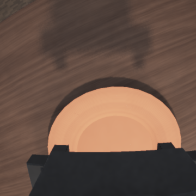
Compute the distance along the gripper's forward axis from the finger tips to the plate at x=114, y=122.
About 10 centimeters, forward only.

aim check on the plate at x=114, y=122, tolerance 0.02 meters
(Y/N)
Y

